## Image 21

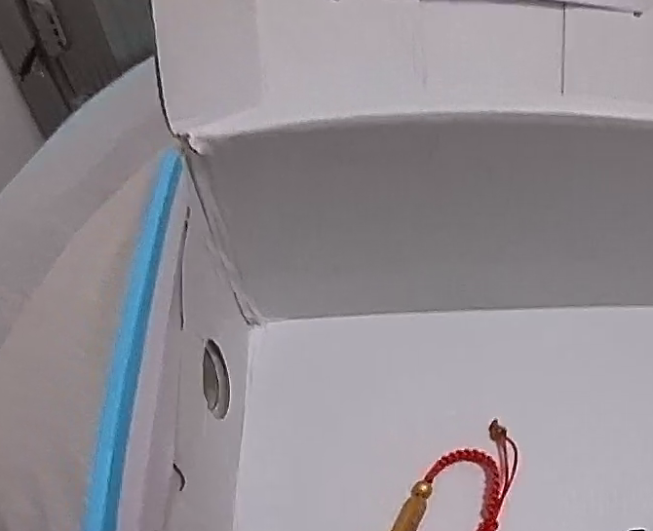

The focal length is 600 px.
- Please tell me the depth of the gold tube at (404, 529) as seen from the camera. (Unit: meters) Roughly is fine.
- 0.23 meters
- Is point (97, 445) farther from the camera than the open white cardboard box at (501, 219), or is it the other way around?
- the open white cardboard box at (501, 219)
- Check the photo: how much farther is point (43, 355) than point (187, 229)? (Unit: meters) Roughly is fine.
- 0.10 meters
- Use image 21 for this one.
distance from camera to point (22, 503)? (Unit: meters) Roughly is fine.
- 0.28 meters
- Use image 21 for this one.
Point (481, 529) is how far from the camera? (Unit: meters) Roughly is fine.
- 0.22 meters
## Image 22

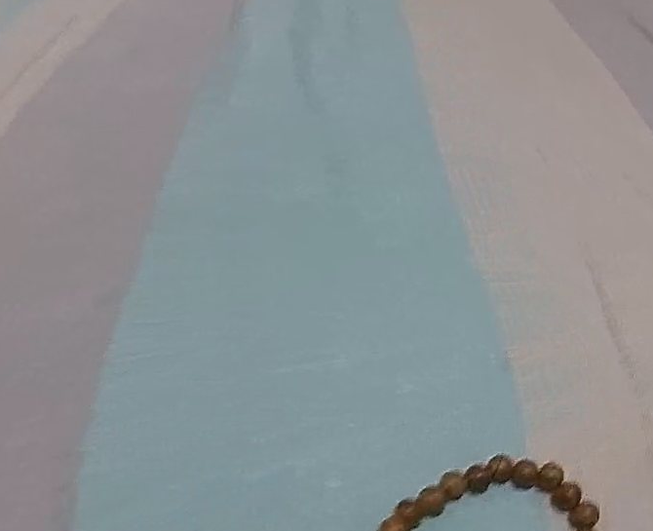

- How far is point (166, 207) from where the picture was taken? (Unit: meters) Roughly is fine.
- 0.28 meters
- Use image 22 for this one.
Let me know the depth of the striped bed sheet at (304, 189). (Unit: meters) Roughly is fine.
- 0.29 meters
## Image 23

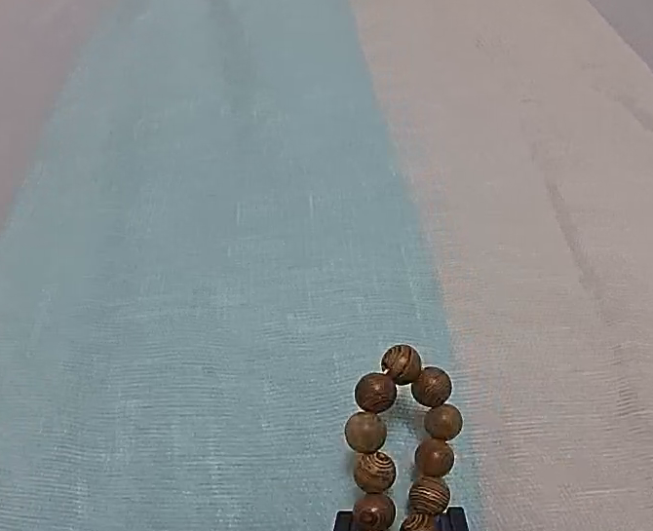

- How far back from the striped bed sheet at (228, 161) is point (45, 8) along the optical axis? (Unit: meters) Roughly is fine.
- 0.14 meters
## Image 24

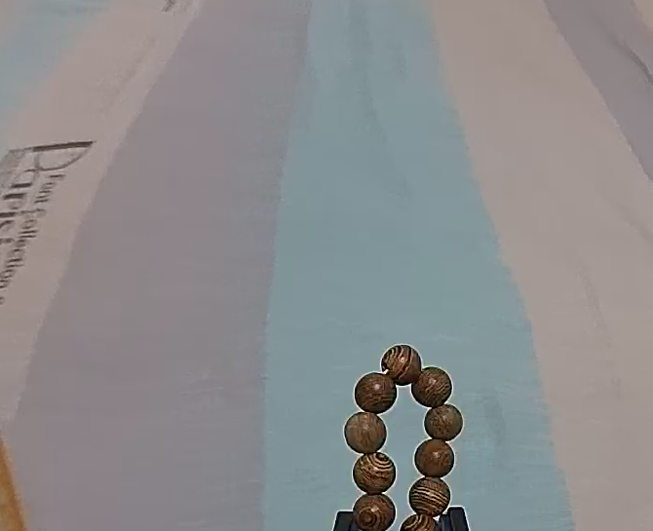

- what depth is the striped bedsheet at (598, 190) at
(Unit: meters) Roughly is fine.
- 0.42 meters
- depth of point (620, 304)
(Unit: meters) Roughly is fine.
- 0.33 meters
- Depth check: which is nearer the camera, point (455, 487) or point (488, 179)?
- point (455, 487)
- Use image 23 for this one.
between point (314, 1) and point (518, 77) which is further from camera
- point (314, 1)
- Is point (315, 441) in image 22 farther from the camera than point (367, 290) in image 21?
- no
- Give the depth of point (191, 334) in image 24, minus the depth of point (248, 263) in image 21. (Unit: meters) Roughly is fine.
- 0.05 meters
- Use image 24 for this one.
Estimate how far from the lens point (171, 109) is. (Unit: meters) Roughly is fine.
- 0.53 meters
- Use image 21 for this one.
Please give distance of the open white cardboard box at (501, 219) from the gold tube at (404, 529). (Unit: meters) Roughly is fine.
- 0.14 meters
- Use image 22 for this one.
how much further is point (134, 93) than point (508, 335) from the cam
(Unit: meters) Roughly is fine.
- 0.18 meters
